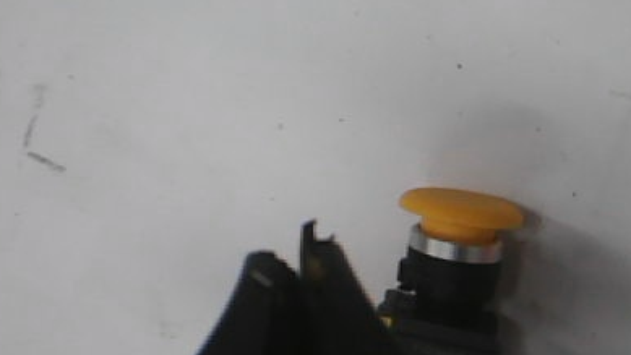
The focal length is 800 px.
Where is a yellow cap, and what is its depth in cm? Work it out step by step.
Location: (455, 216)
Edges: (405, 207), (518, 226)
Span in pixels = sqrt((518 - 405)**2 + (226 - 207)**2) = 115 px
Real span ~ 3.3 cm
Distance = focal length * real span / span in pixels = 800 * 3.3 / 115 = 23.0 cm
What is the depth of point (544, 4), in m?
0.26
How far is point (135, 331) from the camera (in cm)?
29.3
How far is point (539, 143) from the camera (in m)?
0.26
